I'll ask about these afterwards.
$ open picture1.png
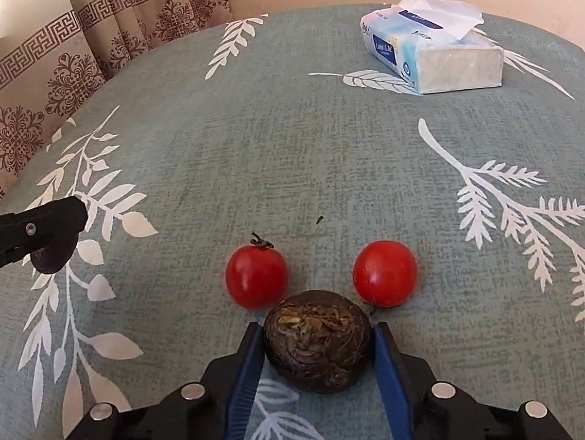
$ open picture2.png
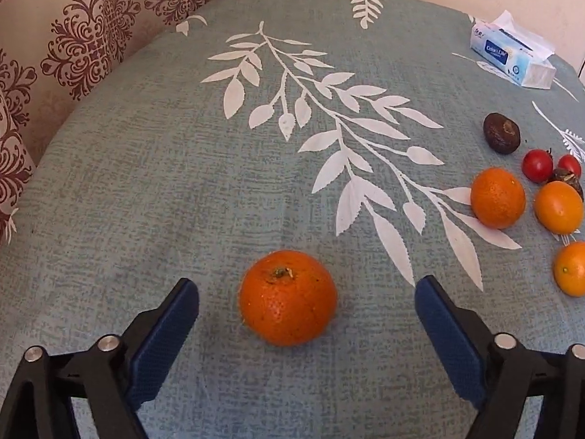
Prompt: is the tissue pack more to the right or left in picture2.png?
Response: right

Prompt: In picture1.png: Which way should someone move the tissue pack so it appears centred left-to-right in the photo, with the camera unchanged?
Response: left

